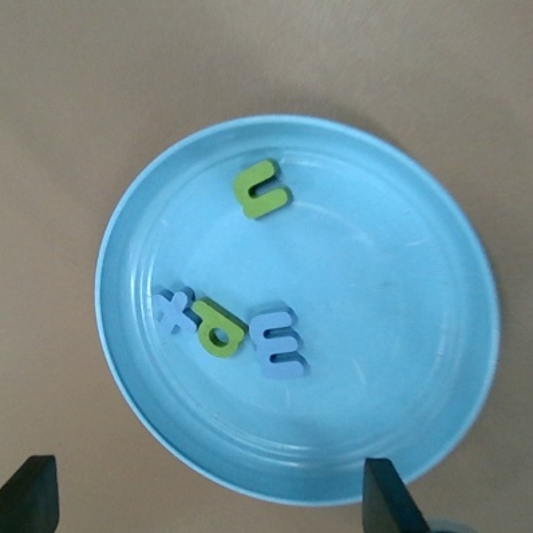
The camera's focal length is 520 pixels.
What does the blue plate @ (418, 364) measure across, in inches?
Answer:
about 7.8 in
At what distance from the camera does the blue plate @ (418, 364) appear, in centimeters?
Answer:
about 25.2 cm
